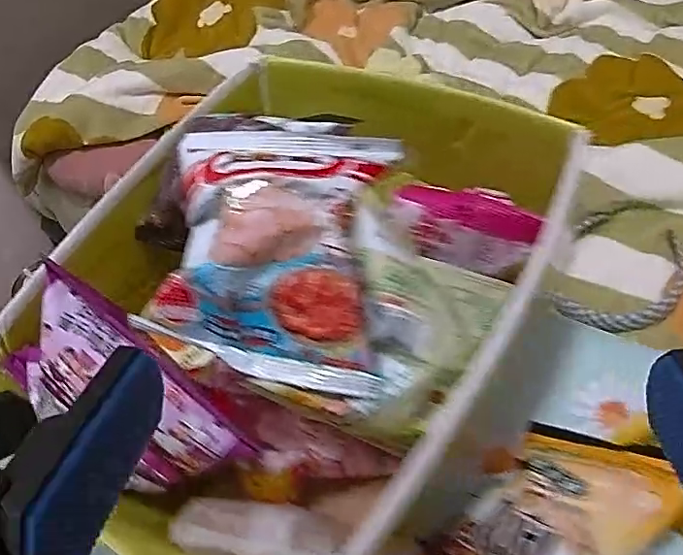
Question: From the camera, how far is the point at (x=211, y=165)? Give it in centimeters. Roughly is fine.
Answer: 28 cm, roughly.

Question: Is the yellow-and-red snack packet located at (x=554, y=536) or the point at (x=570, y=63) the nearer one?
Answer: Closer: the yellow-and-red snack packet located at (x=554, y=536)

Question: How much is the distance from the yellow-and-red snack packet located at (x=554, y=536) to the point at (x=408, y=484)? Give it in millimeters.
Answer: Somewhere around 77 mm.

